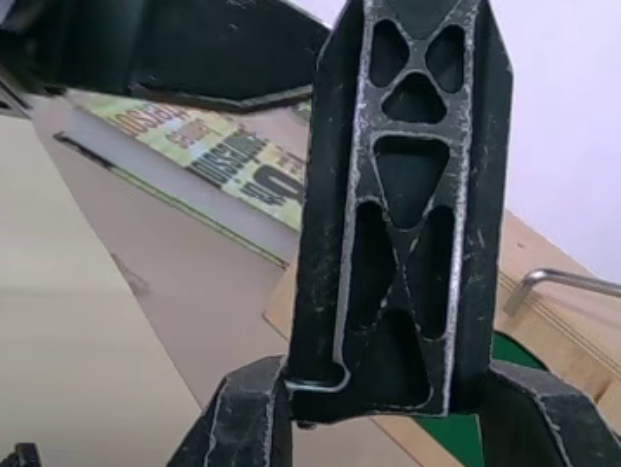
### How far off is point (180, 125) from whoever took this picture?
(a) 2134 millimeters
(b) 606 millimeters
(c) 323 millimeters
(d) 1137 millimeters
(b) 606 millimeters

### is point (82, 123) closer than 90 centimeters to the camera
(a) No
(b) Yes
(b) Yes

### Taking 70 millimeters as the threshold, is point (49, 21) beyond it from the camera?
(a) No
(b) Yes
(b) Yes

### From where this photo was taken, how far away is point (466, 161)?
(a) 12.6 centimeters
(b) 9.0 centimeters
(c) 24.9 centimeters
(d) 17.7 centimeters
(b) 9.0 centimeters

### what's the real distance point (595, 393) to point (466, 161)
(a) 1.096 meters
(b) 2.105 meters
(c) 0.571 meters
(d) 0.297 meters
(d) 0.297 meters

